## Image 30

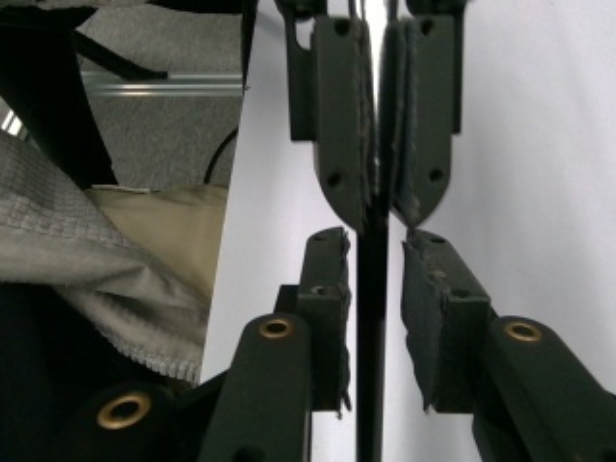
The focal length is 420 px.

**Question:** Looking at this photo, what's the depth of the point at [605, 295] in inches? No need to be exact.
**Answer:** The depth is 7 inches.

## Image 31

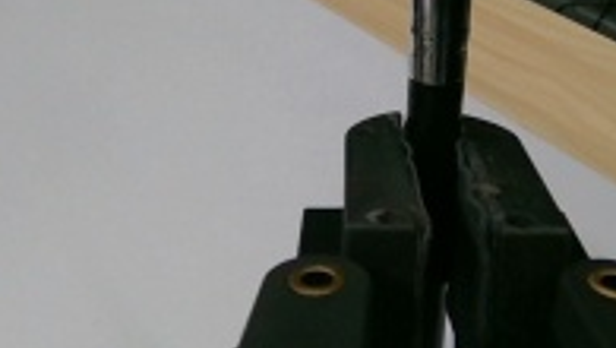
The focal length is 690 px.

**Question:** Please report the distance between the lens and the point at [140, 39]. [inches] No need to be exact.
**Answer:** I'd estimate 17 inches.

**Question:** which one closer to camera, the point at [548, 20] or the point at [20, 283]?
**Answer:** Closer: the point at [20, 283]

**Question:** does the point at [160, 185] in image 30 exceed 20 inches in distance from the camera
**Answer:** yes

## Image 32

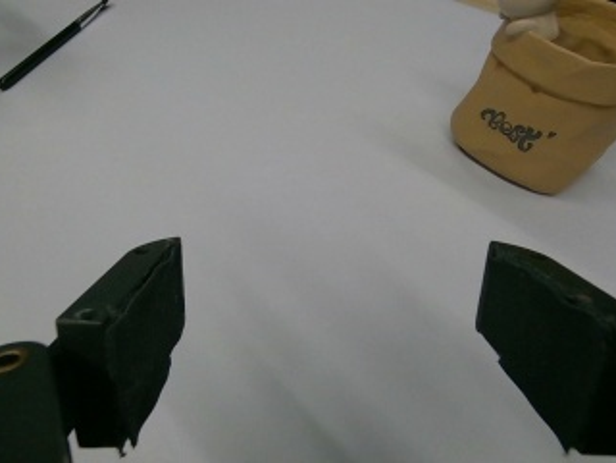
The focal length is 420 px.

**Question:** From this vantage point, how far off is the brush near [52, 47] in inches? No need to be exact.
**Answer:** 13 inches or so.

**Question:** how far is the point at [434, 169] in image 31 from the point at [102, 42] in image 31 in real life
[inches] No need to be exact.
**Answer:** It's about 15 inches.

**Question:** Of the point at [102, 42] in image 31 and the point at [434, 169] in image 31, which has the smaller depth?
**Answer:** The point at [434, 169] in image 31 is closer.

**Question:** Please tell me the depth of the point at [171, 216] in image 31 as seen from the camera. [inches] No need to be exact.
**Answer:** It's about 13 inches away.

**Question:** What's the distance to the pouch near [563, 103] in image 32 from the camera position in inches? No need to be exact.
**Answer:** 8 inches or so.

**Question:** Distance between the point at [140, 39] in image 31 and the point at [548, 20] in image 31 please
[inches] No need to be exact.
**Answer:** Just about 10 inches.

